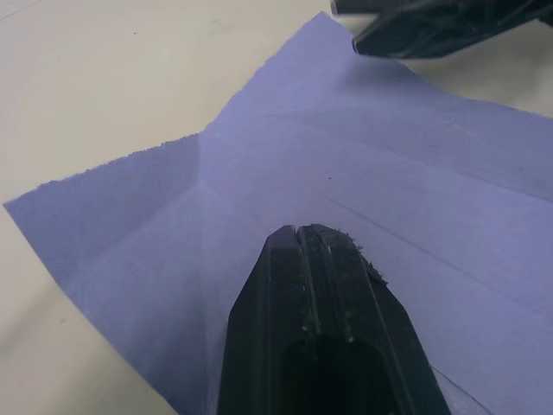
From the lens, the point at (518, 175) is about 0.11 m away.
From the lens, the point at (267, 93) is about 0.14 m away.
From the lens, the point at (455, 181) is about 0.11 m away.
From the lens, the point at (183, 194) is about 0.11 m away.
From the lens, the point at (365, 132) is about 0.12 m away.
